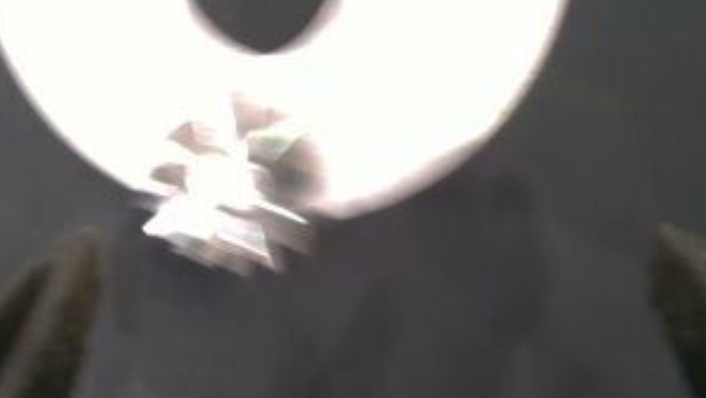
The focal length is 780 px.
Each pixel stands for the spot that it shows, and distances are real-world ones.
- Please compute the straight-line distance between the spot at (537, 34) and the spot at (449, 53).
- 24 mm
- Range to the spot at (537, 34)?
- 216 mm
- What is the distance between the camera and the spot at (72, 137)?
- 214 mm
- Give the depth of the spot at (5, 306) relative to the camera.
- 97 mm
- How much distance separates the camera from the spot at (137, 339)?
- 229 mm
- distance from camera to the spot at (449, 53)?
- 214 mm
